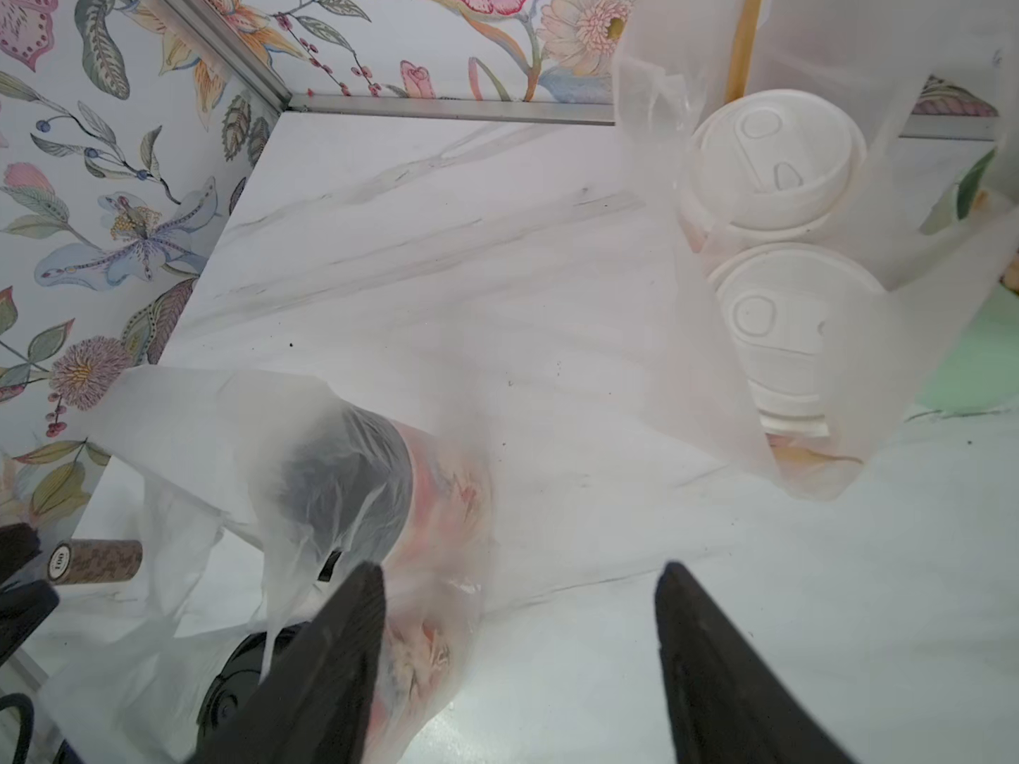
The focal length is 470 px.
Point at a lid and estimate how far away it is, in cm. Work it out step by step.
Location: (778, 149)
Opposite edges: (707, 119), (839, 196)
Span in pixels = sqrt((839 - 707)**2 + (196 - 119)**2) = 153 px
Actual span ~ 8.0 cm
Depth = focal length * actual span / span in pixels = 470 * 8.0 / 153 = 24.6 cm
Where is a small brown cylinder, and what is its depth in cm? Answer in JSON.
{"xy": [83, 560], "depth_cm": 47.7}
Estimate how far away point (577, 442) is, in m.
0.409
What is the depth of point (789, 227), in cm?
22.9
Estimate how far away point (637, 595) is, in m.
0.357
